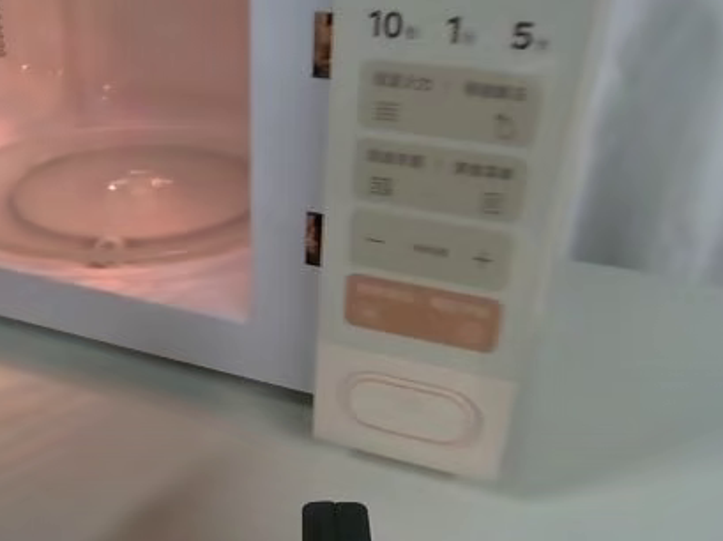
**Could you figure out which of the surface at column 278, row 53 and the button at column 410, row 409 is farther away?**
button at column 410, row 409

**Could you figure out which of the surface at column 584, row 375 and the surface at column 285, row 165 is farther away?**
surface at column 584, row 375

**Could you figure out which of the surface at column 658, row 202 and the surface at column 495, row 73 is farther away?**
surface at column 658, row 202

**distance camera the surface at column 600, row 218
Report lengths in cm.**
58.8

